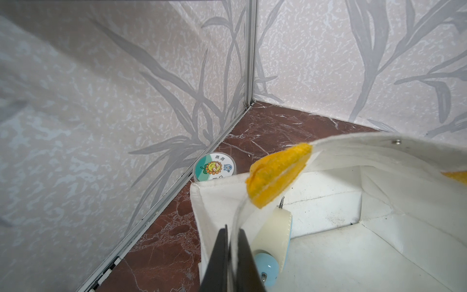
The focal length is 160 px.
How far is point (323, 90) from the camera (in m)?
0.573
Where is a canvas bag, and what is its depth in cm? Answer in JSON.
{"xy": [359, 225], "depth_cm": 29.6}
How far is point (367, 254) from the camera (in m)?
0.263
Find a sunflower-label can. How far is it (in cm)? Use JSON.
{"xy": [214, 165], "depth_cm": 31.6}
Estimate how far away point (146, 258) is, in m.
0.285
